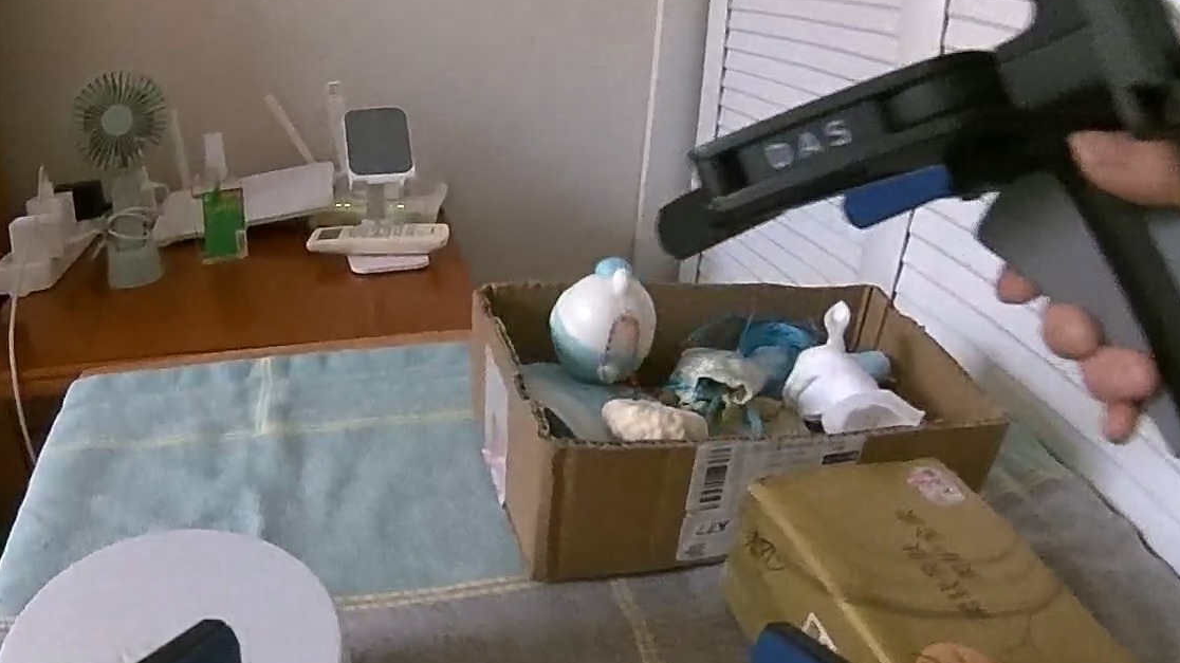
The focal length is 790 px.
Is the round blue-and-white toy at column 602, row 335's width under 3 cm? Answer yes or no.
No

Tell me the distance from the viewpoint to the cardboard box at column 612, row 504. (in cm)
Approximately 27.5 cm

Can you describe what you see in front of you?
An open cardboard box of assorted white and blue items sits on a cloth-covered surface beside a closed brown package, with a hand holding a dark gripper device at the right and a wooden desk with a small fan and electronics behind.

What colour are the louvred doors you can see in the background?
White

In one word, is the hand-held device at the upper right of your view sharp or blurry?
Blurry

